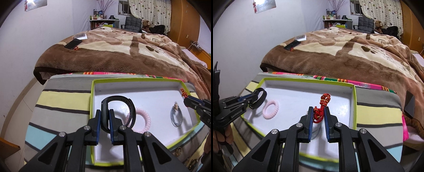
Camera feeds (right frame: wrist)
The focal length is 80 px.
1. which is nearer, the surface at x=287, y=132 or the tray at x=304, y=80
Looks like the surface at x=287, y=132.
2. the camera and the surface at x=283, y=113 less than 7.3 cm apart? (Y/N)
N.
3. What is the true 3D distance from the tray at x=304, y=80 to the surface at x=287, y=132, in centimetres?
Best guess: 14.5 cm.
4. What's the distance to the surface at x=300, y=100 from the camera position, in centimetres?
I'd say 19.2 cm.
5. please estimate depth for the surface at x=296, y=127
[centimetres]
Depth: 6.9 cm.
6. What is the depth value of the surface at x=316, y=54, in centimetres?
47.8 cm from the camera.
